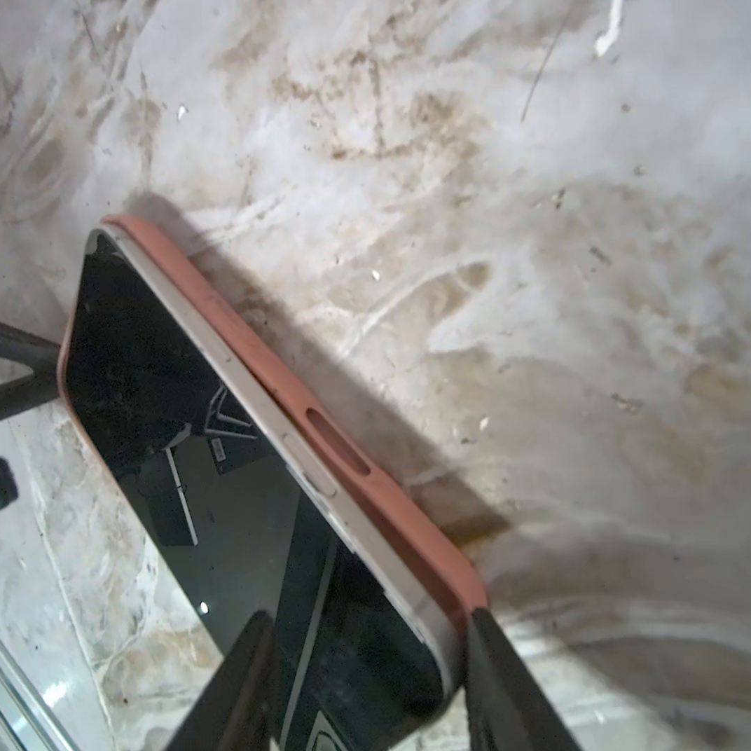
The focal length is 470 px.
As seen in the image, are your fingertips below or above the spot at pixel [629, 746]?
above
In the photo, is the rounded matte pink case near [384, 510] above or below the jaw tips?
above
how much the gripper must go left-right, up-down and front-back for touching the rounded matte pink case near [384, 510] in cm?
0.4 centimetres right / 1.5 centimetres up / 1.7 centimetres forward
